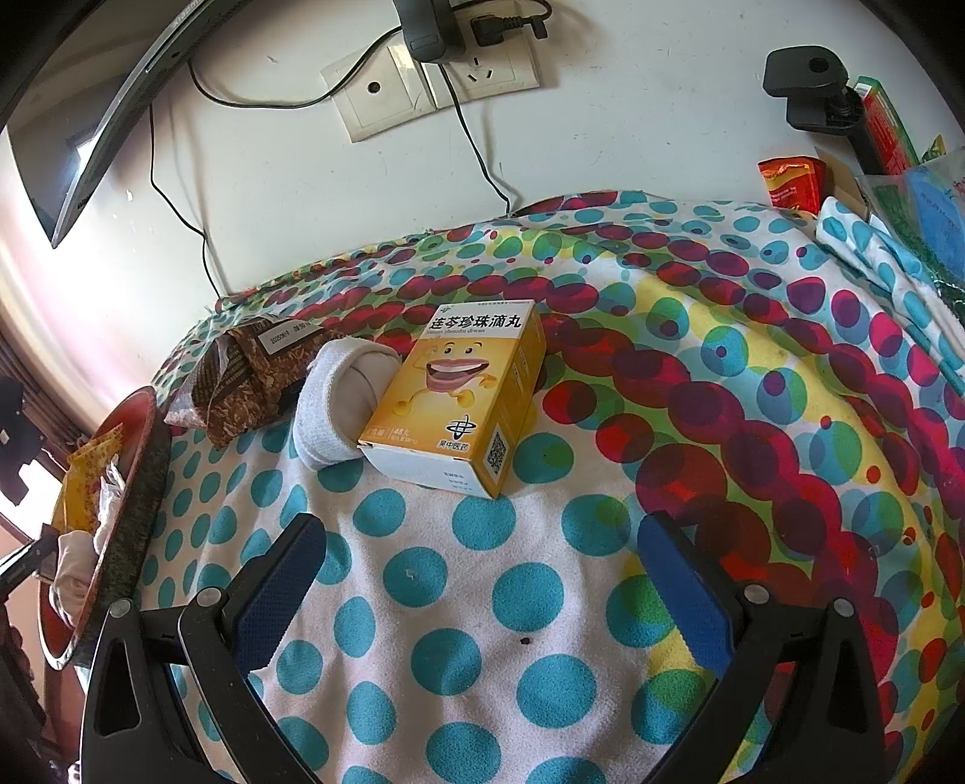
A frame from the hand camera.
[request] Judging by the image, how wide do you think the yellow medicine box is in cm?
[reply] 5.5
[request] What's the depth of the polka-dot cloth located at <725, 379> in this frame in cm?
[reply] 13.7
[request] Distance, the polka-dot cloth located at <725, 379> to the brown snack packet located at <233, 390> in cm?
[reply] 24.3
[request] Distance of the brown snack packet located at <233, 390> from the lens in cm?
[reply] 16.8
